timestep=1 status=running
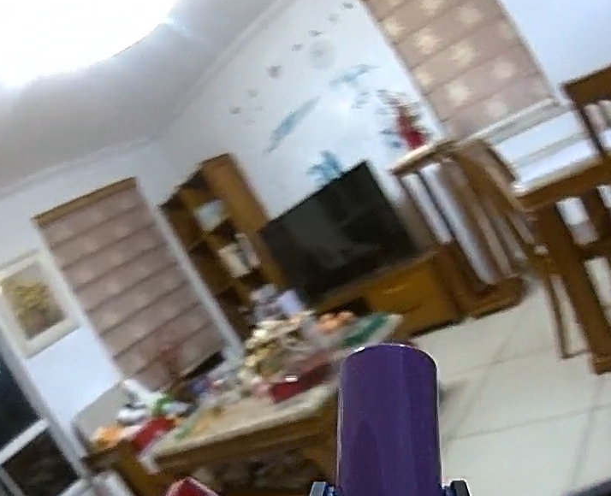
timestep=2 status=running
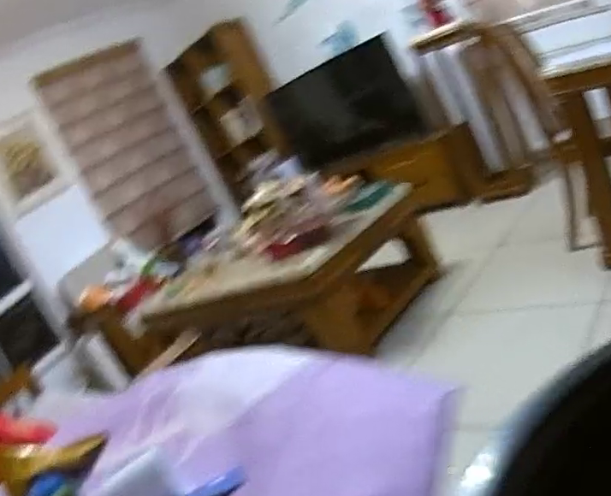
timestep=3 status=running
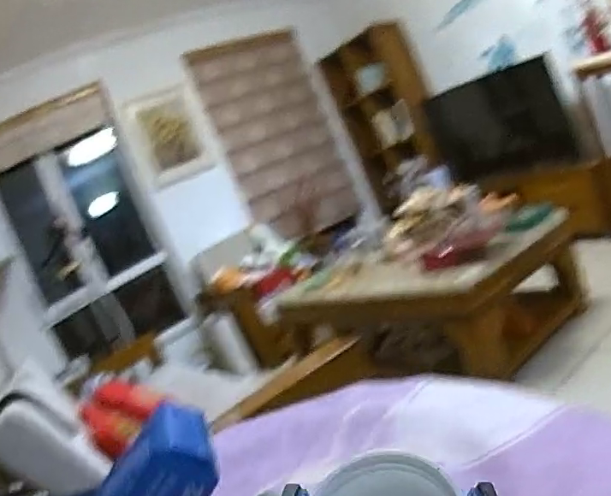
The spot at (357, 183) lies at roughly 4.60 m from the camera.
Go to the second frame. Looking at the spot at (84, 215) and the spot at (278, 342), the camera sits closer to the spot at (278, 342).
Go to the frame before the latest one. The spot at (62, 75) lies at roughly 3.84 m from the camera.
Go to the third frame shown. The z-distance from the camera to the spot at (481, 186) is 3.54 m.
